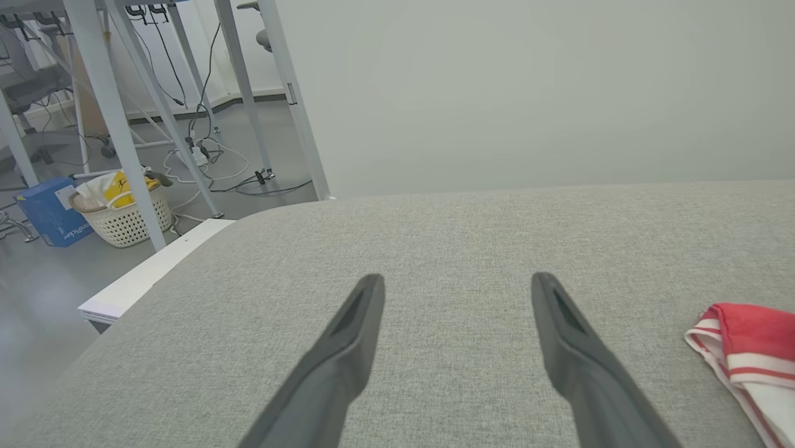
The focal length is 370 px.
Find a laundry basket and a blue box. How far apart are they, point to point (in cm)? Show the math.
Laundry basket: pixel (115, 222), depth ≈ 118.4 cm
Blue box: pixel (61, 226), depth ≈ 126.3 cm
Offset in the image plane ≈ 28.7 cm
Depth offset = 126.3 − 118.4 = 7.9 cm
Straight-line distance = √(offset in the image plane² + depth offset²) = √(28.7² + 7.9²) = 29.8 cm
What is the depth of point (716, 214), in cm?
33.7
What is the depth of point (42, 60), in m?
1.87
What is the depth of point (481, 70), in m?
0.57
